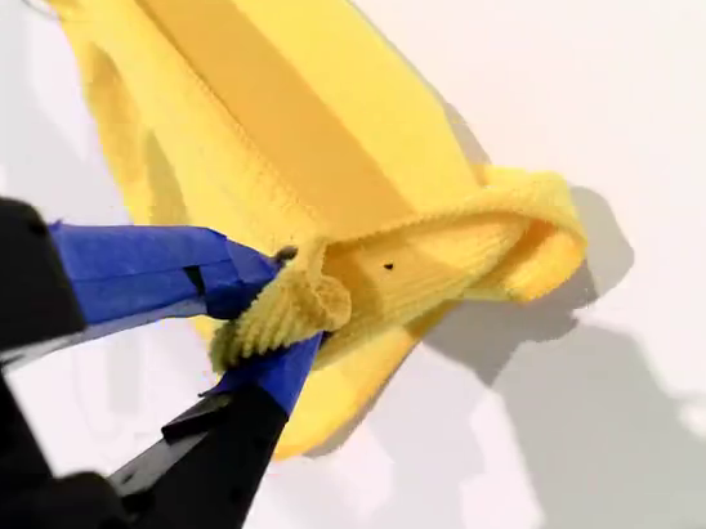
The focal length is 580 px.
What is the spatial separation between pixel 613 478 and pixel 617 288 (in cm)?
5.9

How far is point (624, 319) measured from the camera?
17.5 cm

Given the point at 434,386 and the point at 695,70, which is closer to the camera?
the point at 695,70

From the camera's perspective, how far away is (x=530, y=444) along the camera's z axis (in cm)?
20.1

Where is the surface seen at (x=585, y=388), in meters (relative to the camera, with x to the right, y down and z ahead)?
(0.074, 0.039, 0.185)

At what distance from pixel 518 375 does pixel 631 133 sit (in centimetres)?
8.7

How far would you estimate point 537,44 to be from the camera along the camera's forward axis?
18.1 cm

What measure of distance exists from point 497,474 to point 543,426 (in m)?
0.028

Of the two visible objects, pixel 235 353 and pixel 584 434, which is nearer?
pixel 235 353

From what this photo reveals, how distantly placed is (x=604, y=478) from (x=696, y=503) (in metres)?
0.026

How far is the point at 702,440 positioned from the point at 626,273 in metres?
0.051

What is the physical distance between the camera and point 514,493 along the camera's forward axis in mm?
207

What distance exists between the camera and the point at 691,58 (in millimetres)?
153

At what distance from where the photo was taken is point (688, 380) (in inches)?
6.48

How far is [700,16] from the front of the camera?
0.150 m

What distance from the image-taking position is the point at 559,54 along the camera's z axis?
0.177 m

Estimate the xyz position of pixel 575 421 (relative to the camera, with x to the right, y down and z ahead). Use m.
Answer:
(0.072, 0.051, 0.189)

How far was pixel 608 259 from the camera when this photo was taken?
176 mm

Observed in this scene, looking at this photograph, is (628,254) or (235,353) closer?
(235,353)

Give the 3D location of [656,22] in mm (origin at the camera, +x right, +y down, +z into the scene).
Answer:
(84, -67, 158)
